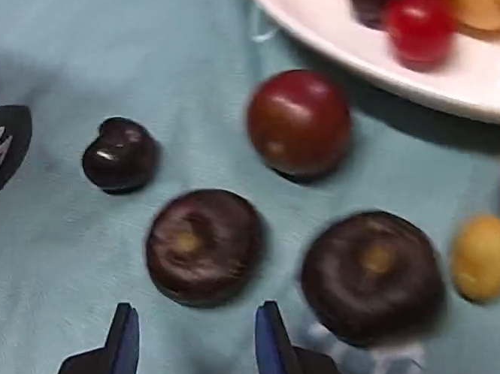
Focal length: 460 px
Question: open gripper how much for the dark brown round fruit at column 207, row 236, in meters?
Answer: 0.040

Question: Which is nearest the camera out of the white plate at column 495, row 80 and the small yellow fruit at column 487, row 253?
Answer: small yellow fruit

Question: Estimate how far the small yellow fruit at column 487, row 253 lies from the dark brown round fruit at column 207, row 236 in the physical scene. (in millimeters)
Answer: 93

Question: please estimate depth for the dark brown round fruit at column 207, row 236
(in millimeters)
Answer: 156

